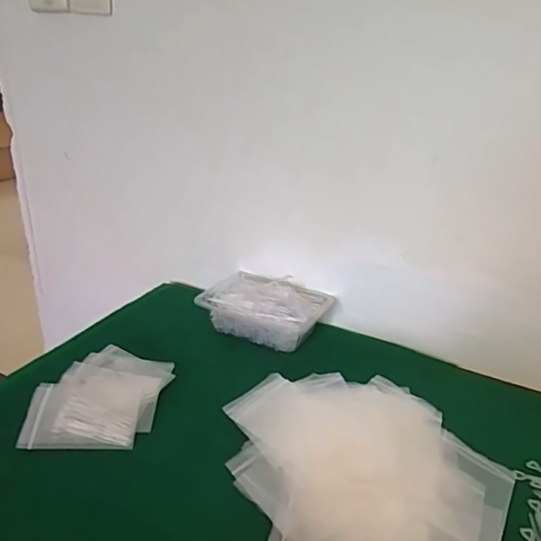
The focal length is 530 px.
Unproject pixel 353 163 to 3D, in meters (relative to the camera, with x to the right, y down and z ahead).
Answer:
(0.142, -0.183, 0.908)

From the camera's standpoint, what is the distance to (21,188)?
3.415 feet

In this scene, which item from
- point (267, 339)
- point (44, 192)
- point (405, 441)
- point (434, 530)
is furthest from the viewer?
point (44, 192)

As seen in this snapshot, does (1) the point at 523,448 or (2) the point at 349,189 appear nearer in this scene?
(1) the point at 523,448

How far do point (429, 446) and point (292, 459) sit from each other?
0.479ft

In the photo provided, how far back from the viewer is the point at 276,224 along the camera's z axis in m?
0.917

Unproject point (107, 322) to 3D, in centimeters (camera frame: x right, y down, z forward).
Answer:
(-24.7, 7.9, 80.9)

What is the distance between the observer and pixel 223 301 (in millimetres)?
771

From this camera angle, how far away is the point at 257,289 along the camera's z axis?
0.796 m

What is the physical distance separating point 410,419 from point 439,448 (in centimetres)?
4.1

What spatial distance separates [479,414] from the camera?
0.640 m

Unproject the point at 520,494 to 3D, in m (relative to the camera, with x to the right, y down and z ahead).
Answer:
(0.250, 0.224, 0.532)

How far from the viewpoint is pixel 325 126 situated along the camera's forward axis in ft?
2.967

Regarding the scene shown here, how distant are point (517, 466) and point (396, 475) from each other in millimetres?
150

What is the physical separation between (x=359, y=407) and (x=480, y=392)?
0.200m

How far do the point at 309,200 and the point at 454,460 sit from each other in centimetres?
49.6

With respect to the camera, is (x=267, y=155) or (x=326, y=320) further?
(x=267, y=155)

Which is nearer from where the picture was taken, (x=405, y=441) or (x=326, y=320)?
(x=405, y=441)

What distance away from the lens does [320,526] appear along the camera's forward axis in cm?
47.9

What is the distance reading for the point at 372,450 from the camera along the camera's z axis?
1.767 ft

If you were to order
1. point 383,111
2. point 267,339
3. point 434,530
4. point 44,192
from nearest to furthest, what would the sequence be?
point 434,530 → point 267,339 → point 383,111 → point 44,192

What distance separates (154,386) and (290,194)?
42.0 centimetres

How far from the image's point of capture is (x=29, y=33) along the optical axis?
86.5 cm
